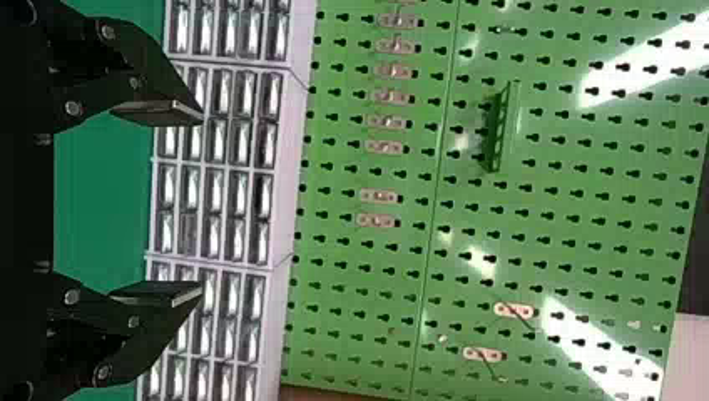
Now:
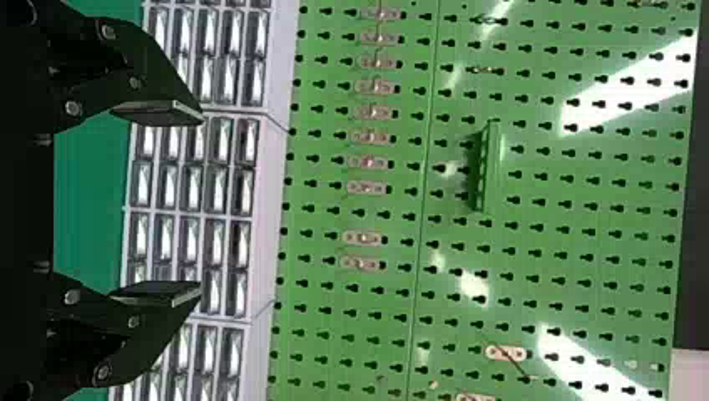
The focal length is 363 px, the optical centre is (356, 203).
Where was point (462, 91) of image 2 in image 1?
[483, 51]
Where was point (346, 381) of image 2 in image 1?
[359, 332]
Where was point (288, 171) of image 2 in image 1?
[307, 129]
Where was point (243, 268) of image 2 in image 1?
[265, 218]
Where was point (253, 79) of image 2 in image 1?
[277, 32]
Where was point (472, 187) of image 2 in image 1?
[488, 149]
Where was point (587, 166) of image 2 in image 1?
[606, 130]
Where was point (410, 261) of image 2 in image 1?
[424, 220]
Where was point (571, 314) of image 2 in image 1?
[578, 276]
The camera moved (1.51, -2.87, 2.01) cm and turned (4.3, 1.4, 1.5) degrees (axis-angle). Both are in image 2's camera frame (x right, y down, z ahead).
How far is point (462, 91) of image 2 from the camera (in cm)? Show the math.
Same point in image 1: (483, 51)
Lens distortion: small
With the camera's turn undone = (483, 51) rotated by (-4.3, -1.4, -1.5) degrees = (466, 80)
Parallax in y = 80 − 91 = -11 px
Pixels from centre = 80 − 203 = -123 px
Depth = (focal length × move down − pixels from centre × move ahead) ÷ parallax = (363 × (-2.87) − (-123) × 2.01) ÷ (-11) = (-1041.81 − (-247.23)) ÷ (-11) = -794.58 ÷ (-11) = 72.2 cm
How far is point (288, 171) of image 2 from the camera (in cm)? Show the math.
Same point in image 1: (307, 129)
Lens distortion: small
With the camera's turn undone = (307, 129) rotated by (-4.3, -1.4, -1.5) degrees = (297, 158)
Parallax in y = 158 − 171 = -13 px
Pixels from centre = 158 − 203 = -45 px
Depth = (focal length × move down − pixels from centre × move ahead) ÷ parallax = (363 × (-2.87) − (-45) × 2.01) ÷ (-13) = (-1041.81 − (-90.45)) ÷ (-13) = -951.36 ÷ (-13) = 73.2 cm
